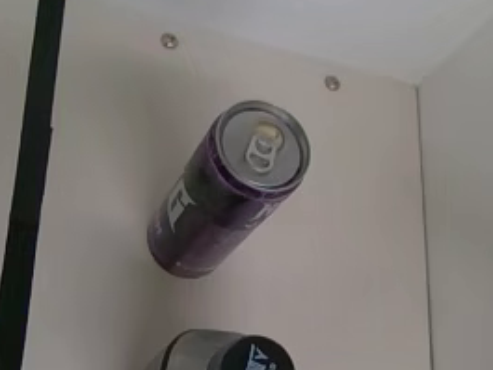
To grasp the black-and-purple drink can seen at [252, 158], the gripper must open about 5.3 centimetres.
